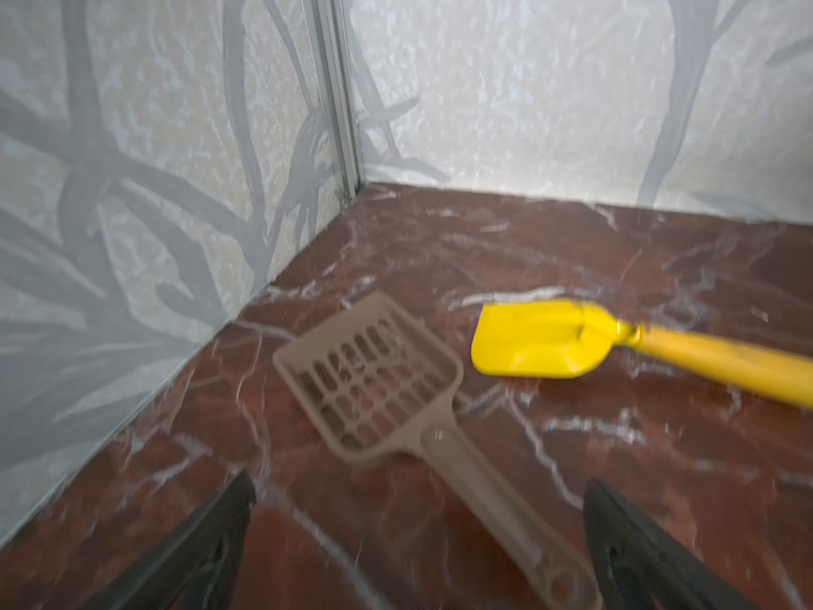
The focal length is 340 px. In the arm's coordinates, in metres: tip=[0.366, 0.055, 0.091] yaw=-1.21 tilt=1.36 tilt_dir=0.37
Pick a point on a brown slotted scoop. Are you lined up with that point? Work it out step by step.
Brown slotted scoop: pixel (372, 373)
Where the gripper would land if lowered straight down: (424, 595)
Offset right in the image ≈ -0.031 m
Offset up in the image ≈ 0.112 m
Image right, in the arm's axes = (cos(yaw), sin(yaw)) = (cos(-1.21), sin(-1.21)) = (0.353, -0.936)
Image up, in the arm's axes = (-sin(yaw), cos(yaw)) = (0.936, 0.353)
Move = offset right * image right + offset up * image up = -0.031 * (0.353, -0.936) + 0.112 * (0.936, 0.353) = (0.094, 0.069) m
New position = tip + move = (0.366, 0.055) + (0.094, 0.069) = (0.460, 0.124) m
Distance to move = sqrt(0.094^2 + 0.069^2) = 0.117 m
Lined up (within 0.02 m)? 0.117 >= 0.02, so no
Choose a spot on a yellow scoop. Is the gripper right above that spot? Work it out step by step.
Yellow scoop: pixel (551, 337)
Where the gripper would land if lowered straight down: (424, 595)
Offset right in the image ≈ 0.086 m
Offset up in the image ≈ 0.116 m
Image right, in the arm's axes = (cos(yaw), sin(yaw)) = (cos(-1.21), sin(-1.21)) = (0.353, -0.936)
Image up, in the arm's axes = (-sin(yaw), cos(yaw)) = (0.936, 0.353)
Move = offset right * image right + offset up * image up = 0.086 * (0.353, -0.936) + 0.116 * (0.936, 0.353) = (0.139, -0.040) m
New position = tip + move = (0.366, 0.055) + (0.139, -0.040) = (0.505, 0.015) m
Distance to move = sqrt(0.139^2 + (-0.040)^2) = 0.145 m
Lined up (within 0.02 m)? 0.145 >= 0.02, so no
